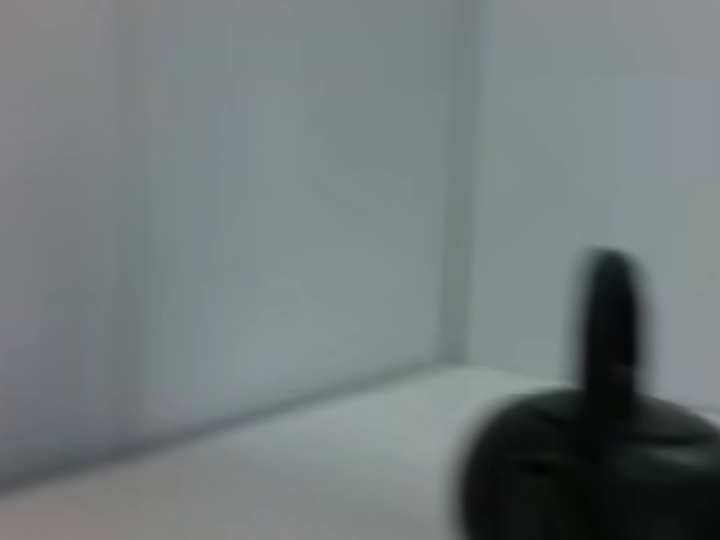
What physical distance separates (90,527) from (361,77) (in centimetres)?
40.9

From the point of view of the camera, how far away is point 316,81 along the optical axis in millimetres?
720

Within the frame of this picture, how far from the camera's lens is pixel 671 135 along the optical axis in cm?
83.2

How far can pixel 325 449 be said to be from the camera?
2.149 ft

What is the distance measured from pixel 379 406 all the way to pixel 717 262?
29.3 cm

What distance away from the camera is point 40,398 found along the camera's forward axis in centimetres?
55.1

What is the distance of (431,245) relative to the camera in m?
0.883

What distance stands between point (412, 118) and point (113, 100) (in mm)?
326

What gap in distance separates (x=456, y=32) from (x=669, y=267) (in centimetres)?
26.5

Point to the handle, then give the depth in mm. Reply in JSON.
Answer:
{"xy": [609, 317], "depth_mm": 405}

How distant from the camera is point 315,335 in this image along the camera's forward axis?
2.481 feet

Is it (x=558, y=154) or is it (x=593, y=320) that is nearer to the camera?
(x=593, y=320)

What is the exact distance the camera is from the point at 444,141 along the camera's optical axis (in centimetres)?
88.0

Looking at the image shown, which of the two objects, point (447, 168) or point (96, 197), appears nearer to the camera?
point (96, 197)

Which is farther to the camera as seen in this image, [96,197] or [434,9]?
[434,9]

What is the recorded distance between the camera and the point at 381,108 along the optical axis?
793mm

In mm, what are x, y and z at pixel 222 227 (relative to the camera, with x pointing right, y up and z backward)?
(-90, 28, -657)

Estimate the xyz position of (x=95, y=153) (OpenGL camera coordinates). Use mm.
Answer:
(-149, 66, -560)
